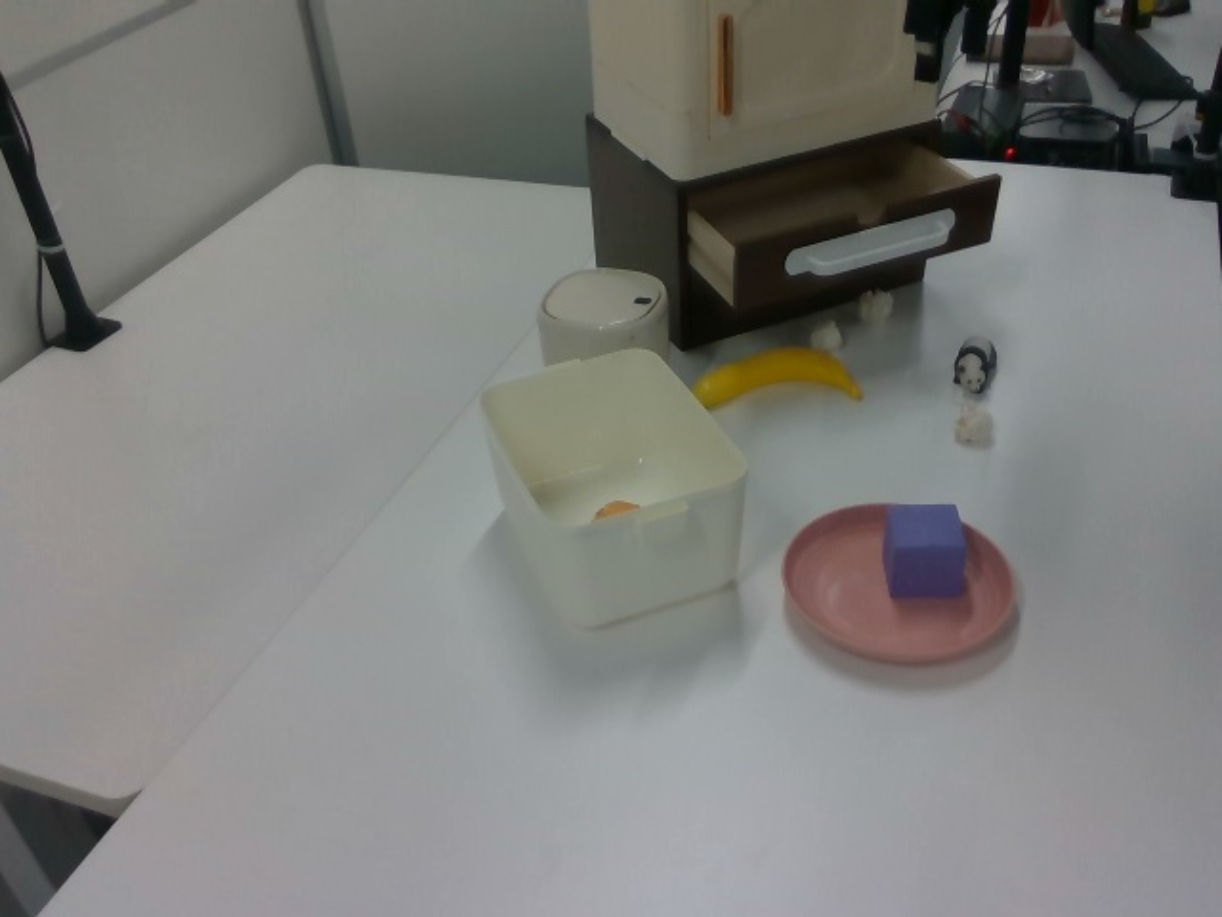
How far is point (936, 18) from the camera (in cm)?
97.2
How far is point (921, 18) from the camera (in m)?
0.998
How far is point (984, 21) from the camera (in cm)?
105.8
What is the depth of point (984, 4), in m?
1.047
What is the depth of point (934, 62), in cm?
100.9
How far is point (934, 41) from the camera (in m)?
0.996
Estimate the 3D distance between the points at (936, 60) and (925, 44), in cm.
1.8
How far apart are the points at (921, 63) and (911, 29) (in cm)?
3.7
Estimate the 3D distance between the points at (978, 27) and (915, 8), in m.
0.118
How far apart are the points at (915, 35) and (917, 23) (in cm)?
0.9
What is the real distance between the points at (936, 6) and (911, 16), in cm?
2.2
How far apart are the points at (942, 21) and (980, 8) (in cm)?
9.5
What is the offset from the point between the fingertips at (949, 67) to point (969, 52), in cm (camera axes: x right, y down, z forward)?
2.5, -2.3, 2.7
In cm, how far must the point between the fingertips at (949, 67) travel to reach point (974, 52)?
4.4
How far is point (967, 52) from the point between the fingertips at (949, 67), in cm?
4.4
